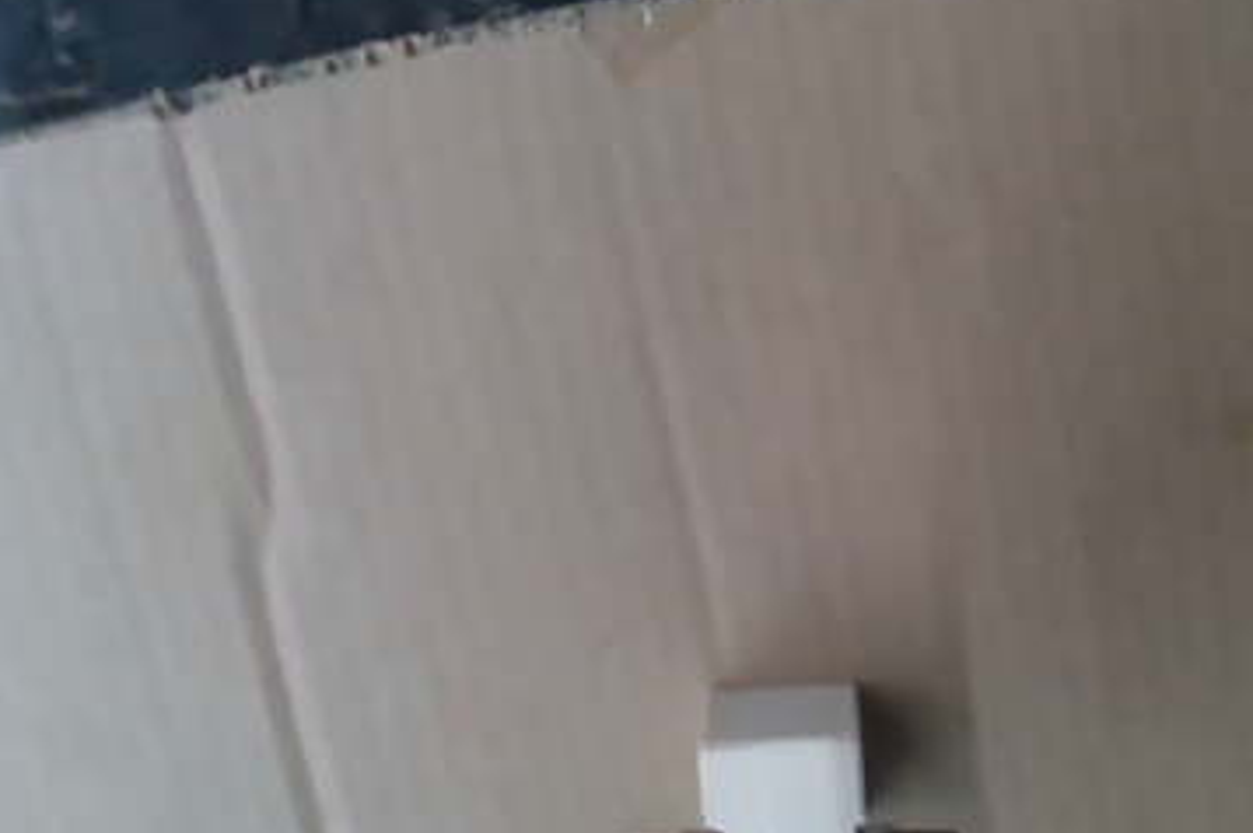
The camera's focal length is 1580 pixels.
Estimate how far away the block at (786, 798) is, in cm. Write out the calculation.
Actual size ≈ 3.1 cm
Opposite edges: (700, 804), (864, 794)
Size in the image = √((864 - 700)² + (804 - 794)²) = 164 px
Depth = focal length × actual size / size in the image = 1580 × 3.1 / 164 = 29.9 cm
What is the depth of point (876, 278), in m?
0.305
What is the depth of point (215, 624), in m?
0.316
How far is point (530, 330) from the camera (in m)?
0.306
